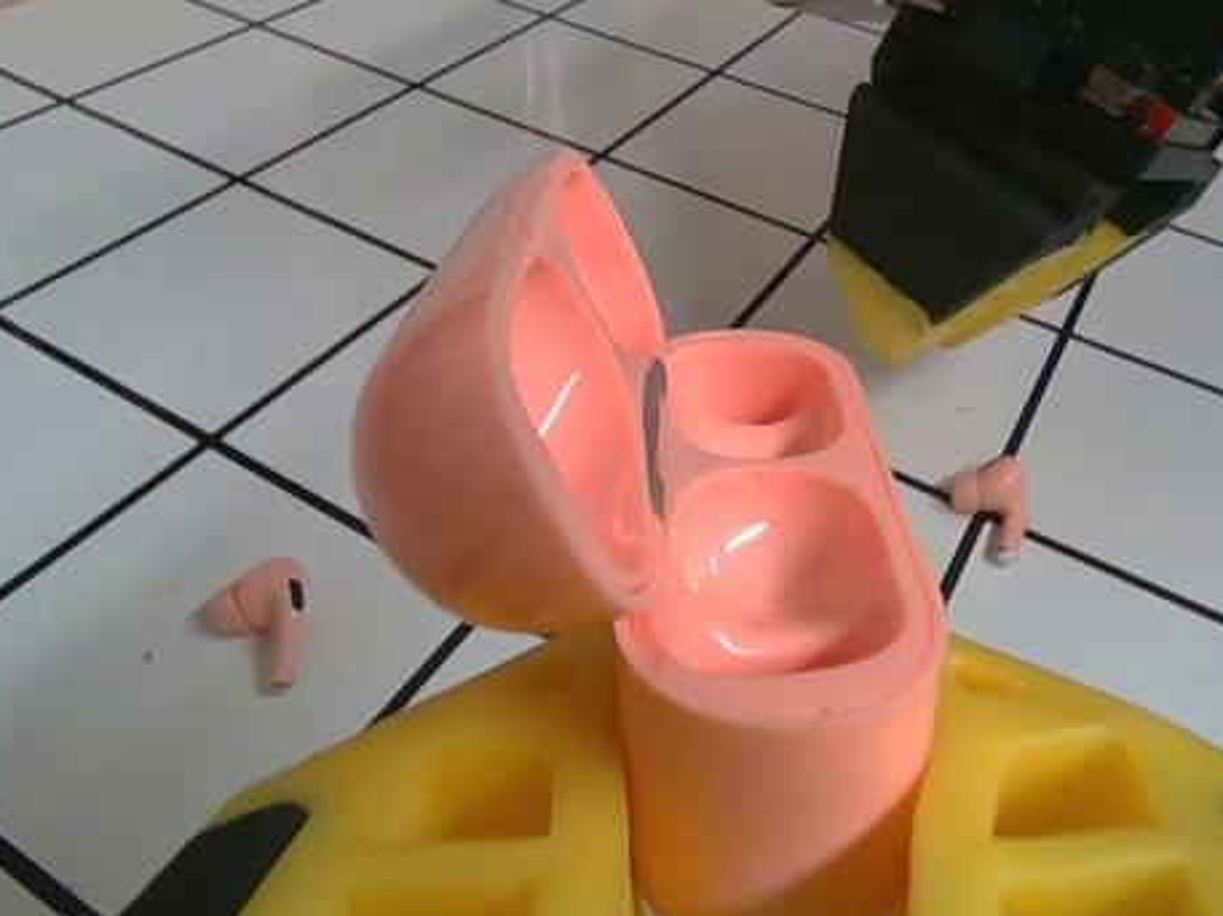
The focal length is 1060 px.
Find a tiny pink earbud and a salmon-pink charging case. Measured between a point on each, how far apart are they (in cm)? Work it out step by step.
Tiny pink earbud: at (994, 488), depth: about 30.7 cm
Salmon-pink charging case: at (785, 646), depth: about 7.2 cm
Gap across the image: about 7.8 cm
Depth gap = 30.7 - 7.2 = 23.5 cm
Distance = sqrt(gap across the image^2 + depth gap^2) = sqrt(7.8^2 + 23.5^2) = 24.8 cm
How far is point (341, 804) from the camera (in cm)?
6.3
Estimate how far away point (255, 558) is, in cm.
27.2
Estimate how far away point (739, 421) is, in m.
0.107
